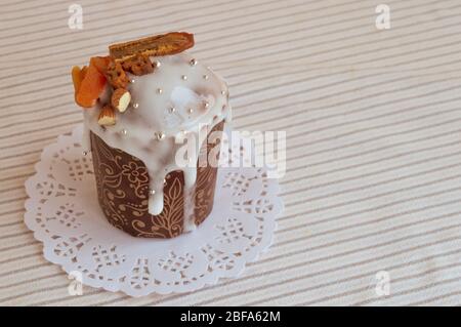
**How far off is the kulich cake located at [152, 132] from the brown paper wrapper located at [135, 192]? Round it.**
0.05 m.

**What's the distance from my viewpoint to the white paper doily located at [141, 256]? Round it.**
0.73 m.

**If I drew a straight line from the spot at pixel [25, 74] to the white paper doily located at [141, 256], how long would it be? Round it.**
0.20 m.

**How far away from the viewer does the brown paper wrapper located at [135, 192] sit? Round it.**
0.71 m.

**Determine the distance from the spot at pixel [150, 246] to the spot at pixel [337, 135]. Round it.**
0.17 m.

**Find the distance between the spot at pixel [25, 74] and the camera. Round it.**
0.86 m.

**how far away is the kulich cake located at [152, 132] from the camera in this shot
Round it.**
0.68 m.

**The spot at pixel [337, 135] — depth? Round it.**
0.82 m.

